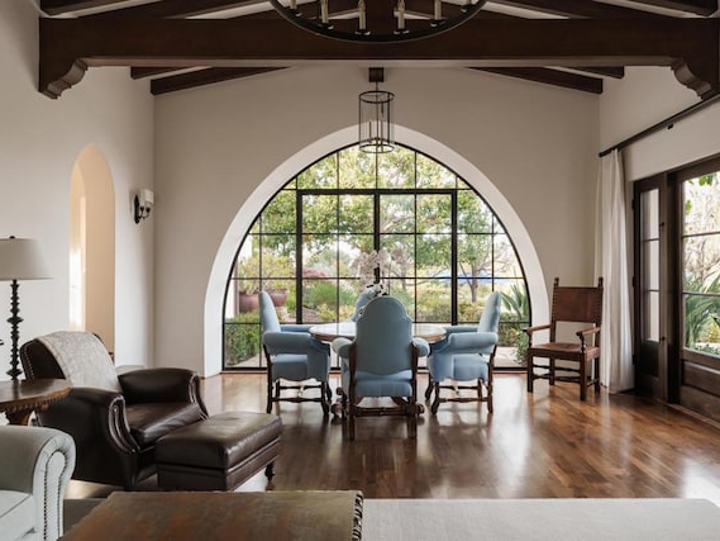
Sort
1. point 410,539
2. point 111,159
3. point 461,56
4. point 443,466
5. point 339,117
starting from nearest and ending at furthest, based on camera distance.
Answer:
point 410,539, point 443,466, point 461,56, point 111,159, point 339,117

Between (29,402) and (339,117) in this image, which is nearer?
(29,402)

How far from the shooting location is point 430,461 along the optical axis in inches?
156

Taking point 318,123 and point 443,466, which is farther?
point 318,123

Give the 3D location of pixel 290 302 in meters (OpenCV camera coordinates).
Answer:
(-0.84, 0.38, 7.69)

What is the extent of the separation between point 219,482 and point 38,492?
851mm

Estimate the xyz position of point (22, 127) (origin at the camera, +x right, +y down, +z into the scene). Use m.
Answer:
(-2.35, -1.00, 4.48)

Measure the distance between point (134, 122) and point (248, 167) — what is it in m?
1.24

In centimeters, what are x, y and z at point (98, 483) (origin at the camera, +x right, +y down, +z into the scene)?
(-135, 109, 331)

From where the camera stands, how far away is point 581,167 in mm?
6922

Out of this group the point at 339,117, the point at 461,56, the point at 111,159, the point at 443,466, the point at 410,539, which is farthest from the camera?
the point at 339,117

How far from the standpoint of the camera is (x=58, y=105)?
4980 mm

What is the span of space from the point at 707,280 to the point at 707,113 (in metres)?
1.30

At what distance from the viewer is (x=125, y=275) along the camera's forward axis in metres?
6.23

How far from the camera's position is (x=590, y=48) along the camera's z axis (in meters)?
4.59

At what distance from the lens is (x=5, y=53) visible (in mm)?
4281

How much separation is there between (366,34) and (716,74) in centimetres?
349

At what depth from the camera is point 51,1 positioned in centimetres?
467

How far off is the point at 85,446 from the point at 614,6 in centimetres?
501

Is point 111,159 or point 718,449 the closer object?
point 718,449

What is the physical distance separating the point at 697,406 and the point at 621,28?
303 cm

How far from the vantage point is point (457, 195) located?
7685 mm

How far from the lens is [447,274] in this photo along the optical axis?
25.1 feet
